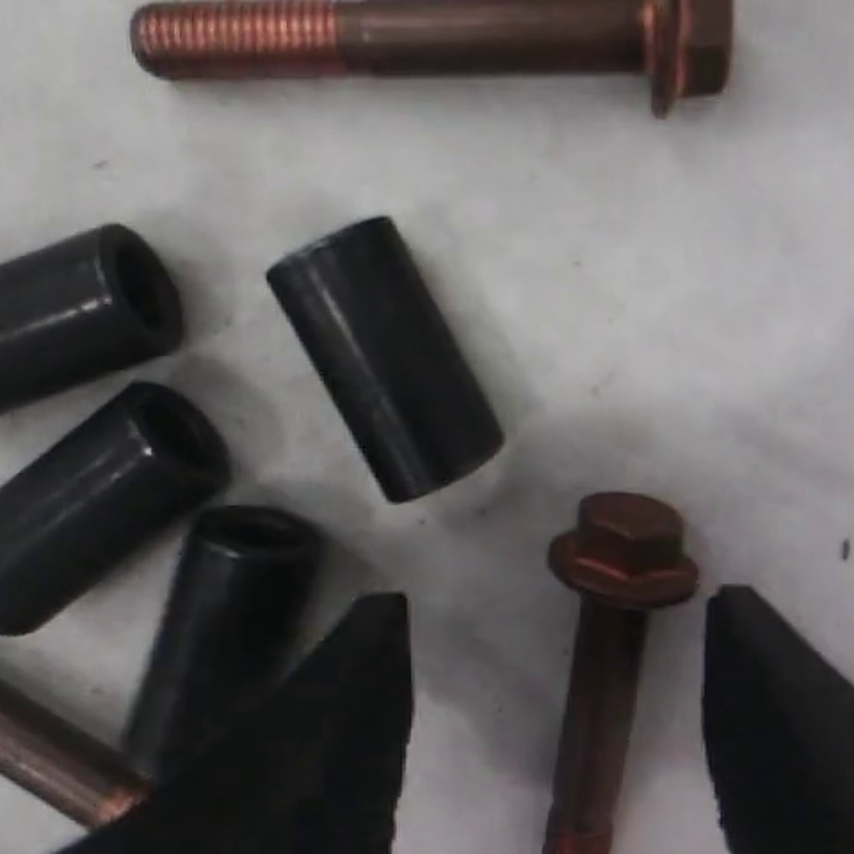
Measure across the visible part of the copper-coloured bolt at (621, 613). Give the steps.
Real size ≈ 4.6 cm
Edges: (619, 790), (624, 493)
Size in pixels = √((624 − 619)² + (790 − 493)²) = 297 px
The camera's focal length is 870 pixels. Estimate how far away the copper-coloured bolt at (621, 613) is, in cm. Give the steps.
Distance from the camera = focal length × real size / size in pixels = 870 × 4.6 / 297 = 13.5 cm
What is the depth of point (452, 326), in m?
0.13
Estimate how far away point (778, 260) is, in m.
0.13
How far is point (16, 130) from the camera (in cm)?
12.0
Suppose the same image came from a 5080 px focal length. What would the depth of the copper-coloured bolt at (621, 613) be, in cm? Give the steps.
Distance from the camera = focal length × real size / size in pixels = 5080 × 4.6 / 297 = 78.7 cm
